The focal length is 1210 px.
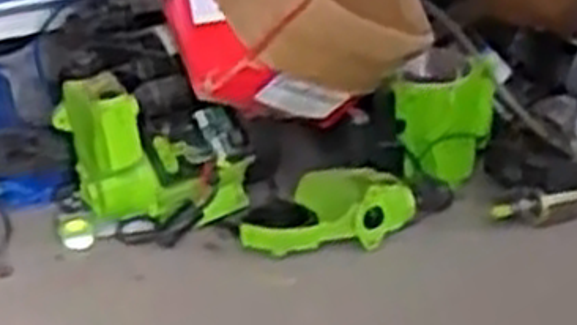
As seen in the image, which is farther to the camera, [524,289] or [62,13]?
[62,13]

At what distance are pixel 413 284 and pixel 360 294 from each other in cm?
6.0

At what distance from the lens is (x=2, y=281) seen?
53.79 inches

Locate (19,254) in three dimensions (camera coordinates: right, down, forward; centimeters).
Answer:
(-31.6, 10.8, 140.6)

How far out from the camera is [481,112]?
4.832 ft

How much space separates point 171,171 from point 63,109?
14.5 cm

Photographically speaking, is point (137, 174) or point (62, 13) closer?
point (137, 174)

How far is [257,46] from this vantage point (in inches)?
50.19

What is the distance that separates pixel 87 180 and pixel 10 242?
128mm

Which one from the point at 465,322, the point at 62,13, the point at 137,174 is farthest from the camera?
the point at 62,13

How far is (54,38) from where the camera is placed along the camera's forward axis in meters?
1.671

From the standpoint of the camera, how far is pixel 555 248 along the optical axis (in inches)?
54.15

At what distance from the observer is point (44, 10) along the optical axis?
1622 mm

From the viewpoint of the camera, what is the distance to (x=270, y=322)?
1.298 m

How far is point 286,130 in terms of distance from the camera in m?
1.456

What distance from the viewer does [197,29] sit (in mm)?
1342

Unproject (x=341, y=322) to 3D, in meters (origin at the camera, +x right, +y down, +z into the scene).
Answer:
(0.056, 0.170, 1.294)

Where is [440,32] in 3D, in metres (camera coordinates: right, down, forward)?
(0.192, -0.164, 1.533)

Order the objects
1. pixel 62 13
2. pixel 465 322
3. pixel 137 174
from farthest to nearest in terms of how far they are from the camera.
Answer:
pixel 62 13, pixel 137 174, pixel 465 322

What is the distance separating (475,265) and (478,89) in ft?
0.731

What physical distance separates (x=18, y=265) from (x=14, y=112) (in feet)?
1.443

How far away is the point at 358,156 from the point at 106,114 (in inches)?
12.29

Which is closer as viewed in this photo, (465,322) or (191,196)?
(465,322)
